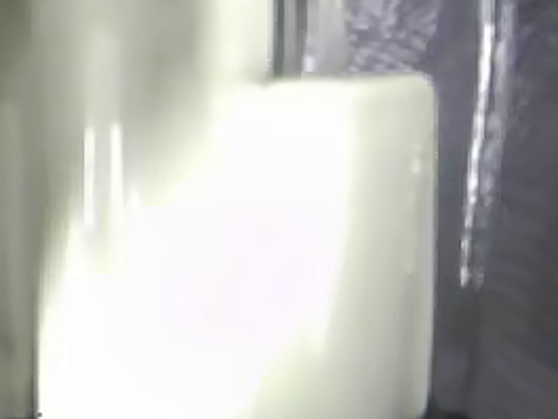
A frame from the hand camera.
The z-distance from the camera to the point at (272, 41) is 9.1 centimetres.
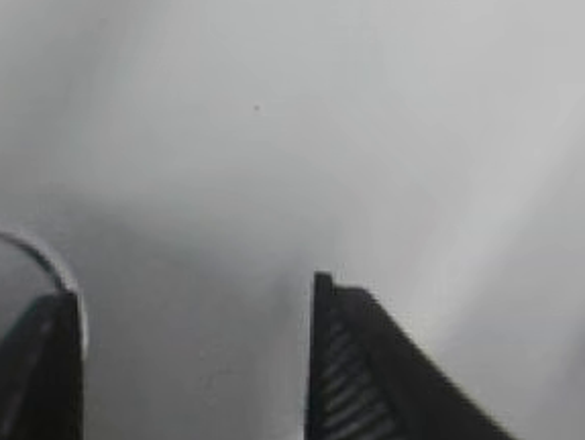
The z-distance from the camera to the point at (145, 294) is 23.8 centimetres.
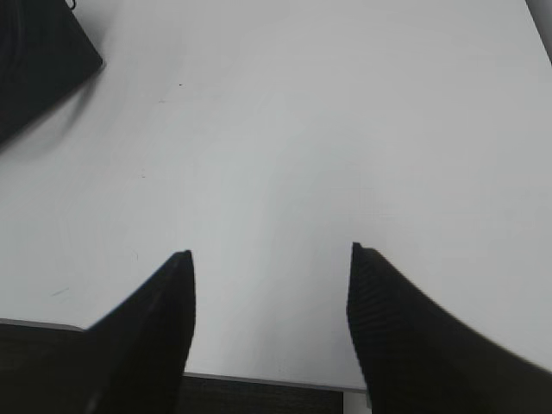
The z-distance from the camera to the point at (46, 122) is 43.3 centimetres.
